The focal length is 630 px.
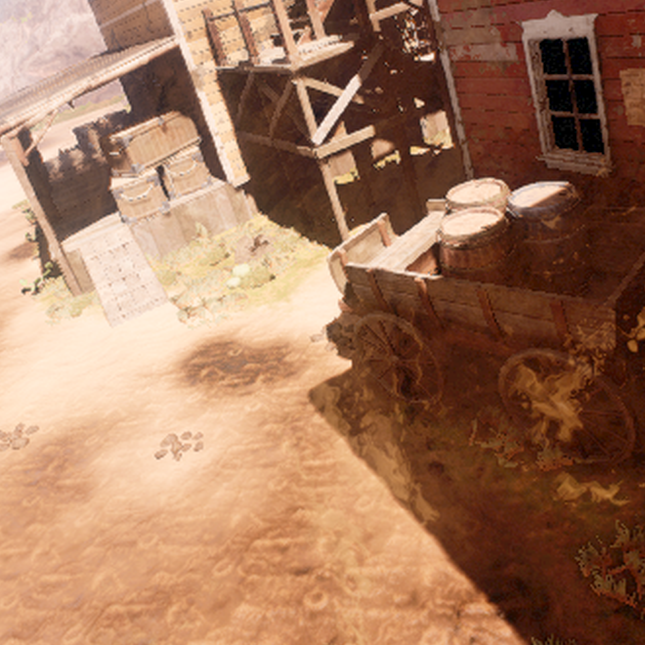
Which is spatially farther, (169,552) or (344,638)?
(169,552)

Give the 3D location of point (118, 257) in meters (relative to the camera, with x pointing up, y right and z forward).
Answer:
(1.35, -4.04, 12.05)

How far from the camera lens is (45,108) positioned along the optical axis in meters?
10.9

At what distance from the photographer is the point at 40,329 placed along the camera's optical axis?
38.9 feet

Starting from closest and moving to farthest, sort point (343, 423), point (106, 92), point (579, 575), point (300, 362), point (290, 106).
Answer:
point (579, 575) < point (343, 423) < point (300, 362) < point (290, 106) < point (106, 92)

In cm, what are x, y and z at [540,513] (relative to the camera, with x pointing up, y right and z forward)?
(-149, 176, 561)

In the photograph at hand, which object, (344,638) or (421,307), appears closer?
(344,638)

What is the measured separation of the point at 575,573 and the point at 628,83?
4296 mm

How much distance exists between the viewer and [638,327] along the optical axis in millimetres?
5491

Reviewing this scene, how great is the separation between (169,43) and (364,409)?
333 inches

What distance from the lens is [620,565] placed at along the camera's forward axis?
16.7ft

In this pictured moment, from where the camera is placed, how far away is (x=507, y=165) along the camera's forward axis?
8.05 m

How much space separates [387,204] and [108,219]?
6.16 metres

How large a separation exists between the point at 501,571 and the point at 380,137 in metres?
11.1

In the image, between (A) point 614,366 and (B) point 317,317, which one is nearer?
(A) point 614,366

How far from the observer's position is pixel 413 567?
5534 millimetres

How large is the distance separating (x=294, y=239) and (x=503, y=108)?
513 centimetres

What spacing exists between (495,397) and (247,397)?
3.02m

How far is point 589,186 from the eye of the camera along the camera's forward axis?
23.1 feet

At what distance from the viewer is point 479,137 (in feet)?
27.0

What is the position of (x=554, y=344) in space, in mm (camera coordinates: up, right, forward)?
(-135, 1947, 5555)

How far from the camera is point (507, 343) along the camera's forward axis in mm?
5924

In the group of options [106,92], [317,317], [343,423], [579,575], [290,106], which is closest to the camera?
[579,575]
